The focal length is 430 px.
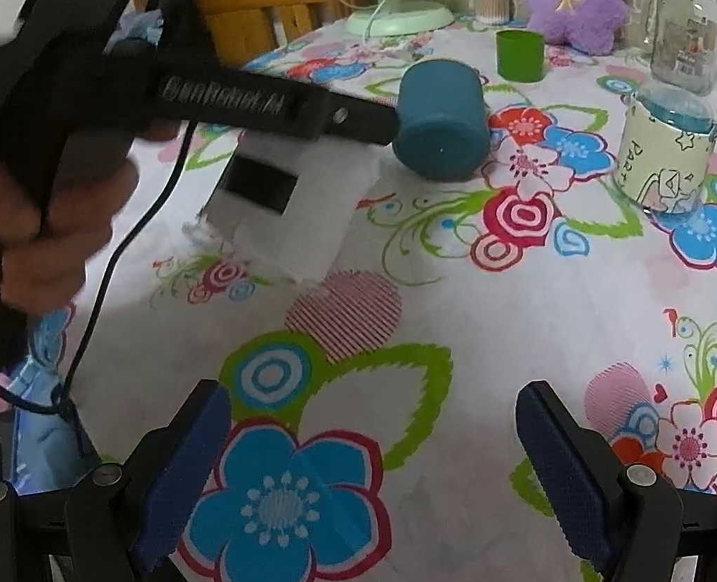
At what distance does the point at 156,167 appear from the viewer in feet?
1.251

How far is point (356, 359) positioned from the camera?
0.668 feet

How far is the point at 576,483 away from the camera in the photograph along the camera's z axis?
0.252 feet

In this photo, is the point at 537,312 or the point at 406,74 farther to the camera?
the point at 406,74

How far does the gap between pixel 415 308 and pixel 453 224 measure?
67 mm

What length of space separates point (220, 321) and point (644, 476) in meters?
0.216

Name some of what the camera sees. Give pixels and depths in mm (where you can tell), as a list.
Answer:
- cup [443, 122]: 249 mm
- cable [125, 243]
- table [516, 313]: 204 mm

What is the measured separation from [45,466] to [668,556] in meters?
0.752

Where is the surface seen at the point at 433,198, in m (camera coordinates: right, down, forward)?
(0.049, -0.060, 0.274)

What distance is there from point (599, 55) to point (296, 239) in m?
0.493

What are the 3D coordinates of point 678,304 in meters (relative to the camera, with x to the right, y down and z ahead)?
(0.173, 0.009, 0.186)

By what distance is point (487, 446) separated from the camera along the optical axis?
0.164 metres

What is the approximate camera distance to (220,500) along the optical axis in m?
0.165

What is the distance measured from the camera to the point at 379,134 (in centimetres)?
17.3

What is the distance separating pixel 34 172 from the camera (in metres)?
0.094

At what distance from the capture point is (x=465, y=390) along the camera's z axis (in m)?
0.183

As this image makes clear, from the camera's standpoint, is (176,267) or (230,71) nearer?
(230,71)

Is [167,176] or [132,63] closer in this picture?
[132,63]
